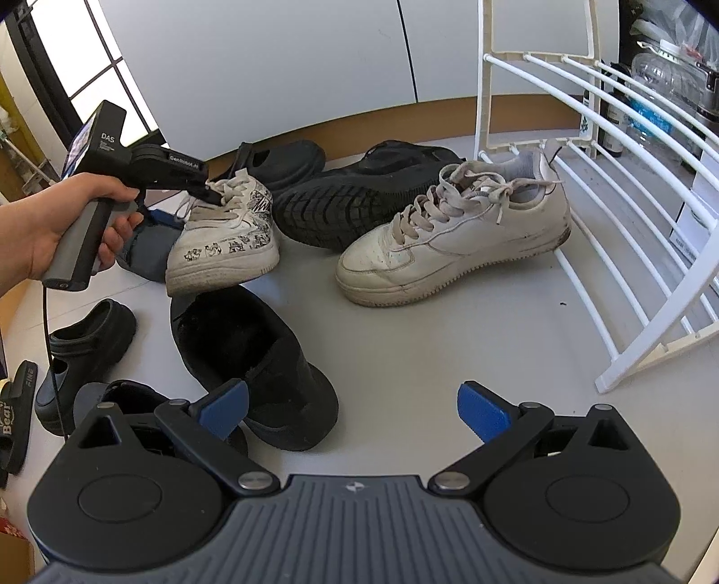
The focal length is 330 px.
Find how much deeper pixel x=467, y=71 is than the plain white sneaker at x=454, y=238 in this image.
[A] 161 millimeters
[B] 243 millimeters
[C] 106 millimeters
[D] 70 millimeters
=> [A] 161 millimeters
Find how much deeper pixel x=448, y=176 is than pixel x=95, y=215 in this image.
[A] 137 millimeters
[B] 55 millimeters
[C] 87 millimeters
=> [A] 137 millimeters
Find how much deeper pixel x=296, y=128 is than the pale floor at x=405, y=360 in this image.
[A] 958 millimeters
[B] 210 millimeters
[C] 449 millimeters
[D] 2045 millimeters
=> [B] 210 millimeters
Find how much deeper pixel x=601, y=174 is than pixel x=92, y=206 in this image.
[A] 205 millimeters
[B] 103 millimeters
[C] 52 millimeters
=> [A] 205 millimeters
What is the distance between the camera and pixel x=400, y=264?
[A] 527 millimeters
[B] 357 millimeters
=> [B] 357 millimeters
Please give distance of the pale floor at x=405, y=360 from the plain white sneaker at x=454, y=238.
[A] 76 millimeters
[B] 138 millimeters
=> [B] 138 millimeters
